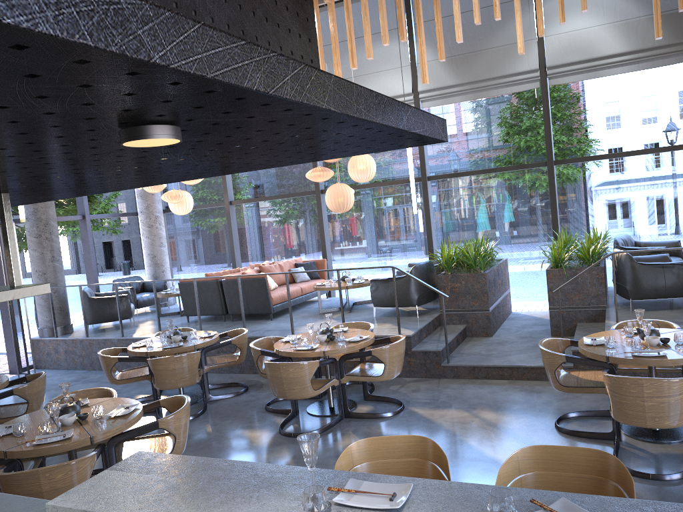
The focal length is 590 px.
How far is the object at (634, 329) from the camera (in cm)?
531.8
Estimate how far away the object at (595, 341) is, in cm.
509.5
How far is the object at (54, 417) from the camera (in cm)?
419.7
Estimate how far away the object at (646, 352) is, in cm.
460.0
